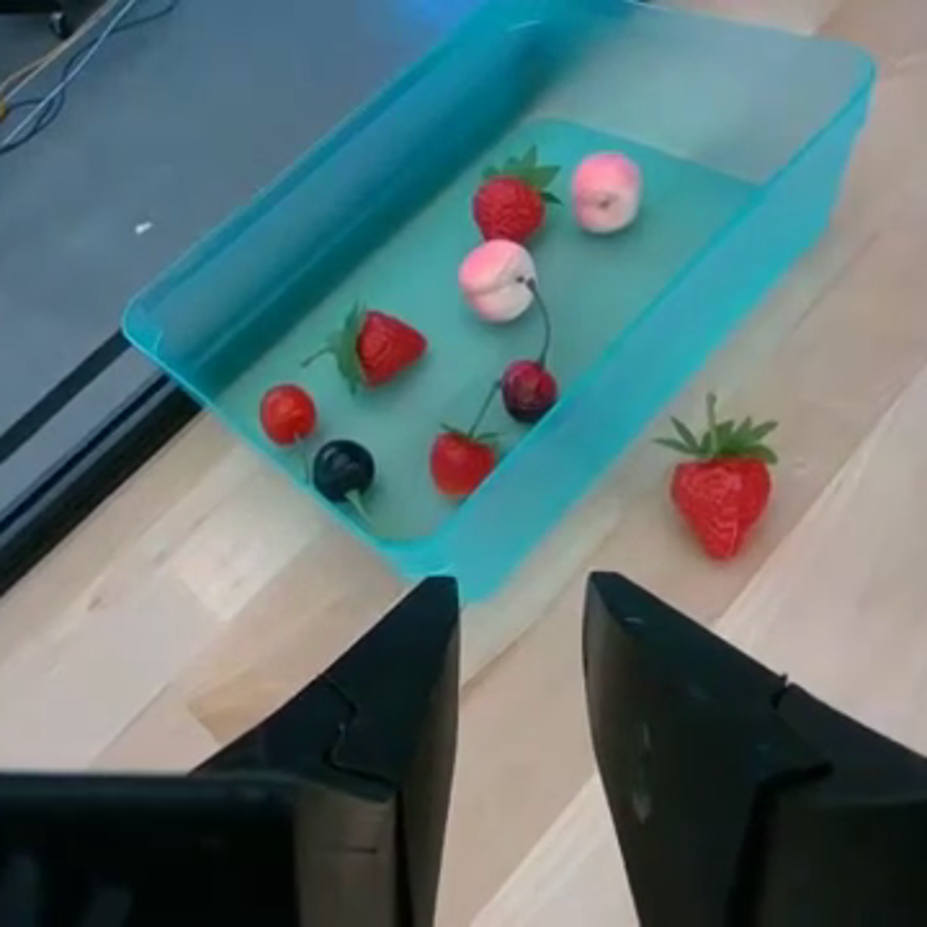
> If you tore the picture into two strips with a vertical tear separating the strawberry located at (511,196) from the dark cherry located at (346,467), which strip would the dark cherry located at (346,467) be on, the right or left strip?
left
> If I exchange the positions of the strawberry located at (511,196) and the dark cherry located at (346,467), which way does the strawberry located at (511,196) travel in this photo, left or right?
left
